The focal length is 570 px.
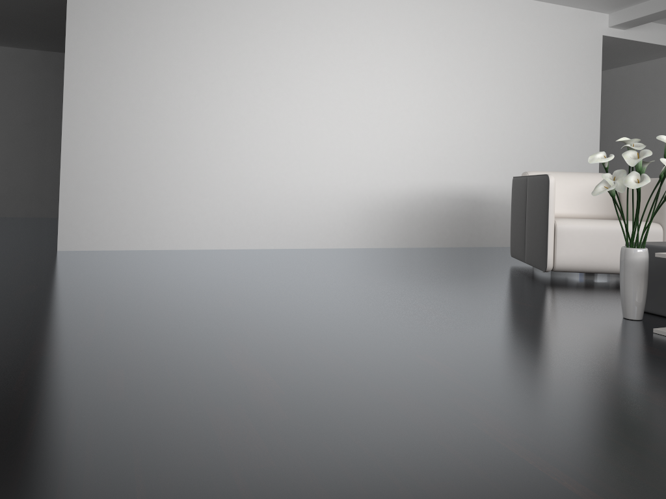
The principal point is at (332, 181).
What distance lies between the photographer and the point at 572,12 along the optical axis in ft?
19.6

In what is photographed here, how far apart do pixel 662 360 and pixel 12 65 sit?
8140 millimetres

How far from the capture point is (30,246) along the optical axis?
443 centimetres

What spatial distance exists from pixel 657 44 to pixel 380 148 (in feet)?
12.1

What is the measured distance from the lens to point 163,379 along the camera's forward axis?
5.06 feet

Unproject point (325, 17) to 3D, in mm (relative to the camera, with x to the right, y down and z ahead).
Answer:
(-65, -1425, 4984)

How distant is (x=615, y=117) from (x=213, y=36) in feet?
18.5

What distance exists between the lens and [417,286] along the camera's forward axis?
3.15 m

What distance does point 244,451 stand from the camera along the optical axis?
1.14 m

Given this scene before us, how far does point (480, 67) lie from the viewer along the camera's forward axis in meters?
5.57

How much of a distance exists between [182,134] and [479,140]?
2805 mm

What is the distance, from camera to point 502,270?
12.9 ft

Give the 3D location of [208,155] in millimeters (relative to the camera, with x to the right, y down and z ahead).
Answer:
(-1004, -204, 4615)

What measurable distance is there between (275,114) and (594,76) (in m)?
3.56

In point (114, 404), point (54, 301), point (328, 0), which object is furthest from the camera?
point (328, 0)

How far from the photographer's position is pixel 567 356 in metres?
1.88

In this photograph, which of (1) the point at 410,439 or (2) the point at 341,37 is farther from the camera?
(2) the point at 341,37

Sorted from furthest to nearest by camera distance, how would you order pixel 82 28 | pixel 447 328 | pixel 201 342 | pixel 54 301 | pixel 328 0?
pixel 328 0 > pixel 82 28 > pixel 54 301 > pixel 447 328 > pixel 201 342

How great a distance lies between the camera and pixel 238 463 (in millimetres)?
1088

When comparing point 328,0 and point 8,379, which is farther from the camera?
point 328,0

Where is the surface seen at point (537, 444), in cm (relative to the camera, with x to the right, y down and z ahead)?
(43, 56, 121)

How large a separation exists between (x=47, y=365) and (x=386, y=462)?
3.44 ft
